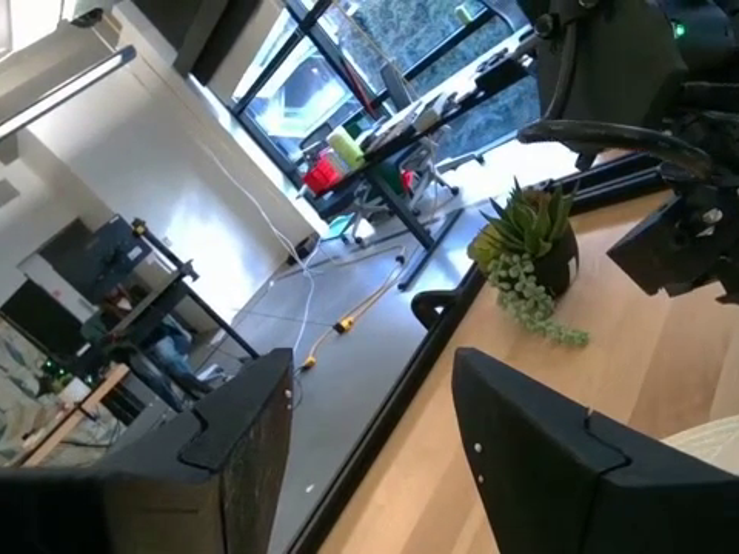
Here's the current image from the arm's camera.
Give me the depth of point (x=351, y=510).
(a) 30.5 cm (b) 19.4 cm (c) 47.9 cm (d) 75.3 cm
c

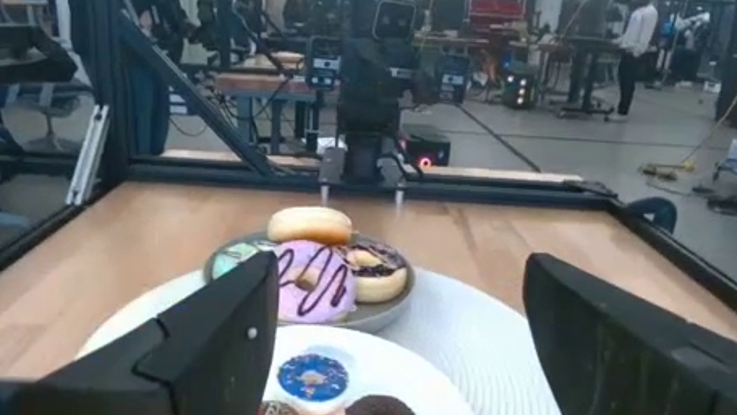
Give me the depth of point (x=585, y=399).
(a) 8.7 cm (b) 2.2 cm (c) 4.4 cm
a

